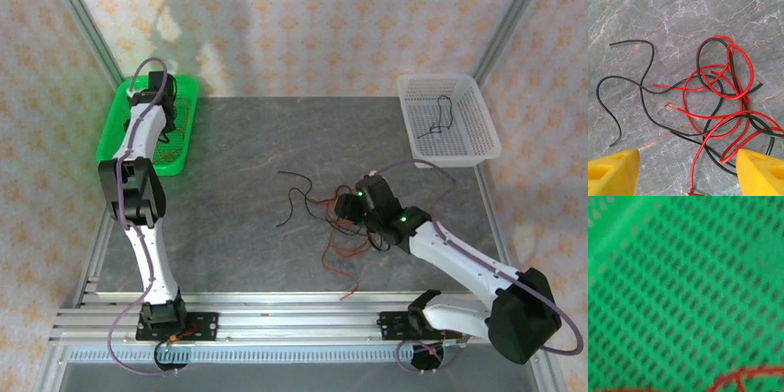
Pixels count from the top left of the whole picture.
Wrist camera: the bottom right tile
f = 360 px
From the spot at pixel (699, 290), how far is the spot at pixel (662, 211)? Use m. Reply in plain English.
The spot at pixel (662, 211) lies at a distance from the spot at pixel (699, 290) of about 0.06 meters.

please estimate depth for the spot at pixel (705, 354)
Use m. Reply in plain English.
Seen from the camera, the spot at pixel (705, 354) lies at a depth of 0.22 meters.

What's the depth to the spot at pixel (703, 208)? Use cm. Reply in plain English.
The spot at pixel (703, 208) appears at a camera distance of 24 centimeters.

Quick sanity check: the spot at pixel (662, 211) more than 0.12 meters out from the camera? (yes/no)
Yes

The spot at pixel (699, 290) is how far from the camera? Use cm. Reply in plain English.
The spot at pixel (699, 290) sits 23 centimeters from the camera.

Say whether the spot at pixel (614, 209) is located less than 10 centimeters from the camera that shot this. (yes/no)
No

